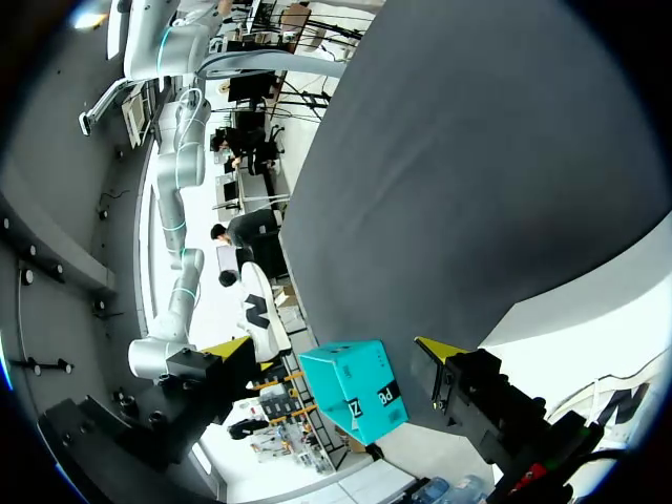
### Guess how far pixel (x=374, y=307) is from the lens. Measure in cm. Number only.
58.6

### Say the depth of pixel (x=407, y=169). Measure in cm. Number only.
39.0

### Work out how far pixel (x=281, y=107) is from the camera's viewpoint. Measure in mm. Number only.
2905

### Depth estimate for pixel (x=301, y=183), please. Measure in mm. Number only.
852

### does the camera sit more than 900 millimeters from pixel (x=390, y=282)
No

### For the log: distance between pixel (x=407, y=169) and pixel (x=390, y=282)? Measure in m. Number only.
0.261

